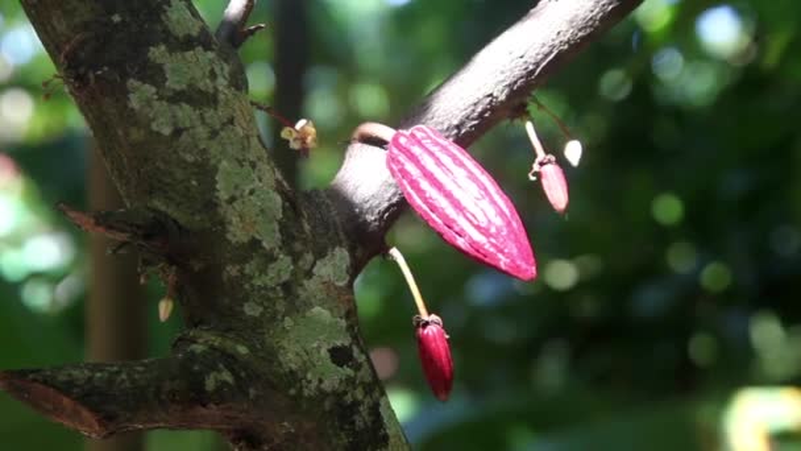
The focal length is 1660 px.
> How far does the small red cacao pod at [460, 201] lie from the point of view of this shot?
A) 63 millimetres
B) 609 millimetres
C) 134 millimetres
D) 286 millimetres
B) 609 millimetres
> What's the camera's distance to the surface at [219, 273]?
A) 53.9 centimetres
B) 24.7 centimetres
A) 53.9 centimetres
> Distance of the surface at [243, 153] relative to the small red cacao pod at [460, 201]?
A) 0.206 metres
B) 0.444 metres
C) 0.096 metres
C) 0.096 metres
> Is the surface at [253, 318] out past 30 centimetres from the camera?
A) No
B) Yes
B) Yes
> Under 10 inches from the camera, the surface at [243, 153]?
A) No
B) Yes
A) No
